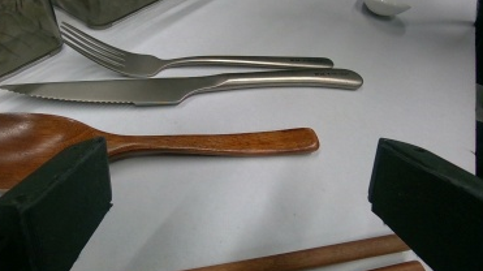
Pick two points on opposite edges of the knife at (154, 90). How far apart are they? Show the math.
Real span ≈ 21.1 cm
Edge pixels: (38, 97), (362, 80)
Span in pixels = sqrt((362 - 38)^2 + (97 - 80)^2) = 324 px
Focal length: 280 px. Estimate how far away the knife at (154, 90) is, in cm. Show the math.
Depth = focal length * real span / span in pixels = 280 * 21.1 / 324 = 18.2 cm
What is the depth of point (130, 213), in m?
0.125
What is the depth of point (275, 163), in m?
0.153
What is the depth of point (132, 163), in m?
0.141
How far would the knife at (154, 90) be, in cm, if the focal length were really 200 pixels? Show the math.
Depth = focal length * real span / span in pixels = 200 * 21.1 / 324 = 13.0 cm
